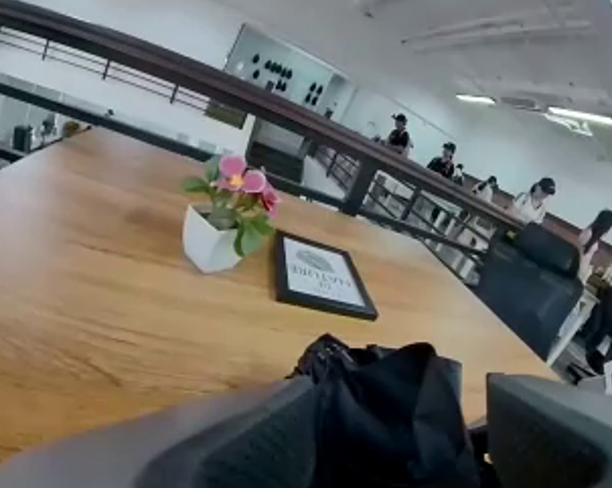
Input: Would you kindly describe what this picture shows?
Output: A gripper holds or hovers by a crumpled black item at a wooden table with a pink-flowered plant in a white pot and a black-framed print, while several people in dark caps stand beyond a railing in a bright indoor space.
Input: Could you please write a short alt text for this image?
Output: Tilted view of a wooden tabletop with decorations and a dark crumpled item near a gripper, with people in the background.
Input: In this picture, how far from the camera is the spot at x=381, y=424, in cm? No need to be exact. Spell it out.
Output: Sixteen centimetres
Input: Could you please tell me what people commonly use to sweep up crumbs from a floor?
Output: A broom and dustpan.
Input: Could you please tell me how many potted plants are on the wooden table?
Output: There is one potted plant on the table.
